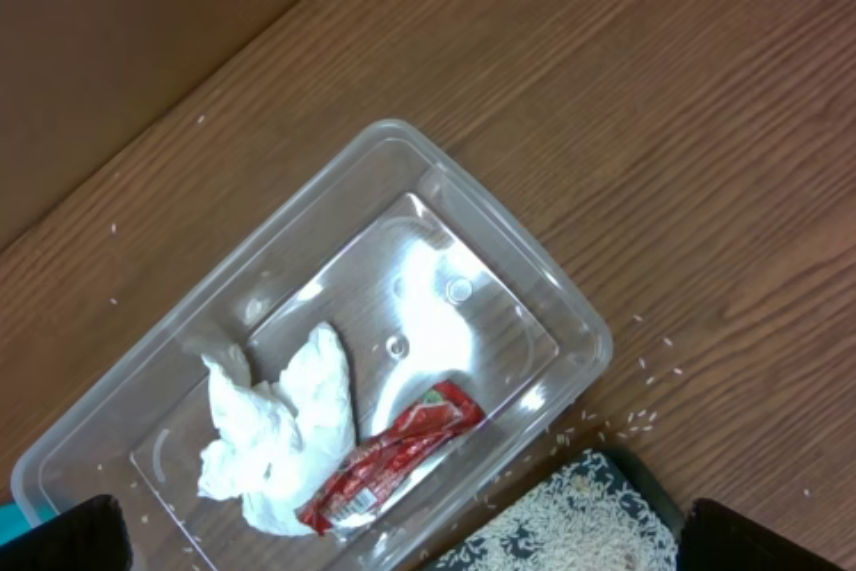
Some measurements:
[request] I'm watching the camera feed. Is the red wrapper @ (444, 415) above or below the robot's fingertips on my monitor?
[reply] In the image, the red wrapper @ (444, 415) is above the robot's fingertips.
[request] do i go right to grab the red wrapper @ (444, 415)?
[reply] yep
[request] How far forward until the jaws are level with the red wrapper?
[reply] The red wrapper is 254 mm ahead.
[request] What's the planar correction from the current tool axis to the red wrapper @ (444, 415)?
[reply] Move 27 mm to the right and 150 mm down.
